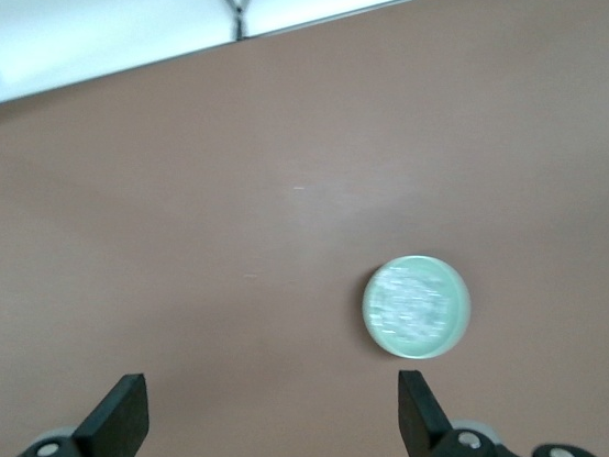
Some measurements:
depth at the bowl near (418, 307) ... 59 centimeters
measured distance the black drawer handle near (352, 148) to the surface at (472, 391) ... Black drawer handle not found
